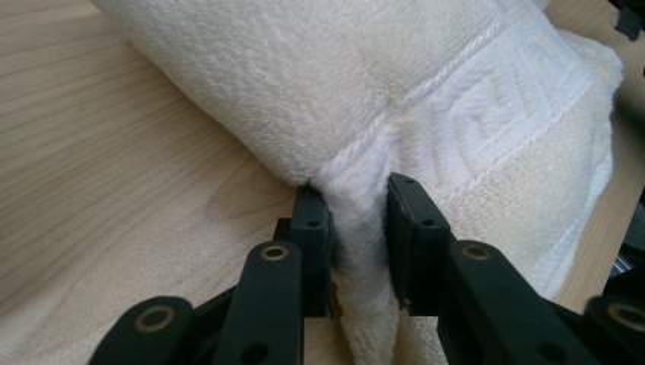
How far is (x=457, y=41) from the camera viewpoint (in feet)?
0.404

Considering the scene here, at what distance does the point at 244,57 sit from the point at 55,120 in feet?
0.253

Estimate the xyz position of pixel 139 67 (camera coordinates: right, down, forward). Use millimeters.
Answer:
(-72, -45, 129)

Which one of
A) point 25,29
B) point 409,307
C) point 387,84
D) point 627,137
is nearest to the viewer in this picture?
point 409,307

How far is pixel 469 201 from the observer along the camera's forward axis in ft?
0.366

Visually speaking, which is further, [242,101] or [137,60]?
[137,60]

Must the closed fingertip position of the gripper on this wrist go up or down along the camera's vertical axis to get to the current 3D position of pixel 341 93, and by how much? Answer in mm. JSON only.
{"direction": "up", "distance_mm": 32}

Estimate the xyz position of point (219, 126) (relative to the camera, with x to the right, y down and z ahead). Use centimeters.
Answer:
(-4.0, -2.2, 12.7)

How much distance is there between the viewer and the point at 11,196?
9.7cm

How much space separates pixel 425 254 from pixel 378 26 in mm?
80

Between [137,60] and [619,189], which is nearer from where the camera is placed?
[137,60]

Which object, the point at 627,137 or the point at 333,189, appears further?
the point at 627,137

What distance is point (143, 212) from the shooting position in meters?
0.106

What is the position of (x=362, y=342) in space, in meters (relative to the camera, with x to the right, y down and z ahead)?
(0.011, 0.043, 0.088)

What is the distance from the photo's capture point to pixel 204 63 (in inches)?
3.23

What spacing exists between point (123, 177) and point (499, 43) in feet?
0.520

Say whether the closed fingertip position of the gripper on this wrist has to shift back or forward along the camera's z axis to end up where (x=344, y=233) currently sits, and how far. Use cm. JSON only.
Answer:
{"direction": "back", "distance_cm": 2.4}

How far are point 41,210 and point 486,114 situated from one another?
15.3 cm

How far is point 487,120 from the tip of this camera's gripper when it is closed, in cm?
6.3

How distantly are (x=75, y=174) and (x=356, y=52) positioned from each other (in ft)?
0.316

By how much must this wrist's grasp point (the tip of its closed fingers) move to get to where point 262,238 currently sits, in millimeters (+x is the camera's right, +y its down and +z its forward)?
(-30, 12, 0)

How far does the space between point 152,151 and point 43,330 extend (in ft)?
0.196

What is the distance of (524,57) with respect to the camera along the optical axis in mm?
150

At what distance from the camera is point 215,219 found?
4.40 inches

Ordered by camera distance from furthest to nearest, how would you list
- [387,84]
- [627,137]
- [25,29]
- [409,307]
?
[627,137]
[25,29]
[387,84]
[409,307]

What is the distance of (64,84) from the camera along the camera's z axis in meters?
0.117

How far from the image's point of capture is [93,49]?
0.126 m
